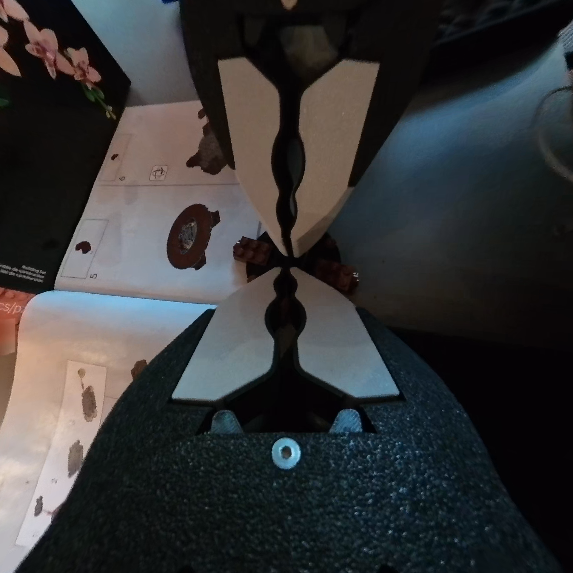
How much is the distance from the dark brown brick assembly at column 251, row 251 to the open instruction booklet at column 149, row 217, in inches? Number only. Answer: 4
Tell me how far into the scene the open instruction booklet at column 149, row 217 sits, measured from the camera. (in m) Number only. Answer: 0.20
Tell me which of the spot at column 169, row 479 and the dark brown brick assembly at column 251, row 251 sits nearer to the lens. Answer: spot at column 169, row 479
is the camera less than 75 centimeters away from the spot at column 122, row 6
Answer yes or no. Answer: Yes.
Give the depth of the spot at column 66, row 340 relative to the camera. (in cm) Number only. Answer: 17
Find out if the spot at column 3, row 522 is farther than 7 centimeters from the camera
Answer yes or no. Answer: Yes.
